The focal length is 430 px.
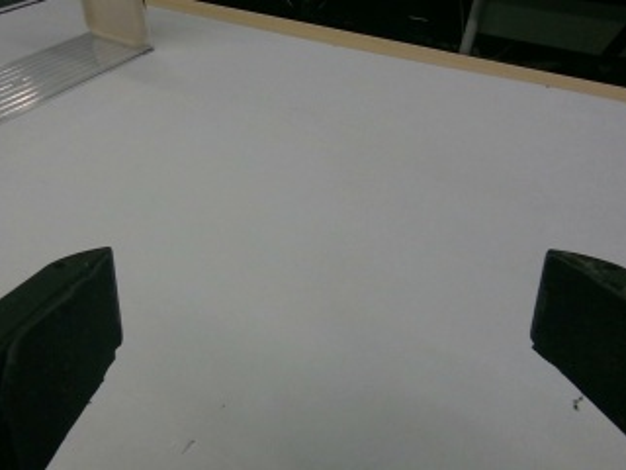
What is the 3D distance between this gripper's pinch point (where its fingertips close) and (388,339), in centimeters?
10.1

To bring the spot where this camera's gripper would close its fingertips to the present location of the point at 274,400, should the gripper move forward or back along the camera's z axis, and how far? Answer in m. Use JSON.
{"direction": "forward", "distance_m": 0.063}

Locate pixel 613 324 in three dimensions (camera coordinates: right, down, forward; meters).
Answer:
(0.052, 0.015, 0.076)

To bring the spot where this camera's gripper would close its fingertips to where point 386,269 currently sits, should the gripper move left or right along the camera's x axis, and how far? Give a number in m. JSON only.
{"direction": "right", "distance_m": 0.037}

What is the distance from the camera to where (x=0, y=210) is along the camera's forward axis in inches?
9.77

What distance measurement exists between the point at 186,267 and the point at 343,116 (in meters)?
0.183

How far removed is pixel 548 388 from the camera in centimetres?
18.5

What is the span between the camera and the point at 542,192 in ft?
0.908

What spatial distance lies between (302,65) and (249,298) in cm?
27.1

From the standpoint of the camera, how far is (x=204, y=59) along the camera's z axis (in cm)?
40.6

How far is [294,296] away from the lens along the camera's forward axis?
213 mm

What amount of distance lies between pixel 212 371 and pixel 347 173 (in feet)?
0.516

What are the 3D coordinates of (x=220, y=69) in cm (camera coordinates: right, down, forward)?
(-8.7, -15.4, 39.0)

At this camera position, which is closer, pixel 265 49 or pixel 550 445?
pixel 550 445

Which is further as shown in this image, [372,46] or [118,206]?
[372,46]

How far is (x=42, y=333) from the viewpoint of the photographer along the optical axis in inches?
2.36

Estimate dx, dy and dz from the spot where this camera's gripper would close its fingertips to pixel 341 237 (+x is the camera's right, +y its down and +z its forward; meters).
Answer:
(0.014, -0.005, 0.130)

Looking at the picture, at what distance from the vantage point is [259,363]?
18.7 cm

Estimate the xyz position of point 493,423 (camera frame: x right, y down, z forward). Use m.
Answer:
(0.072, 0.075, 0.173)

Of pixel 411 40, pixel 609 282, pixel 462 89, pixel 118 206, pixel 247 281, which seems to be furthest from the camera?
pixel 411 40

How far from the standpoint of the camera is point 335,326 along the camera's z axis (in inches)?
7.96

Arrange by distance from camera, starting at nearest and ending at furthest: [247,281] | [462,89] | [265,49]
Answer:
[247,281] → [462,89] → [265,49]

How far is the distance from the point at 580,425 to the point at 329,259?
0.129 m

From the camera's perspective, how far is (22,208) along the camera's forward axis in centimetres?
25.0

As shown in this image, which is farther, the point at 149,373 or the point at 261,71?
the point at 261,71

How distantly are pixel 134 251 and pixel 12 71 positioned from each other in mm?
284
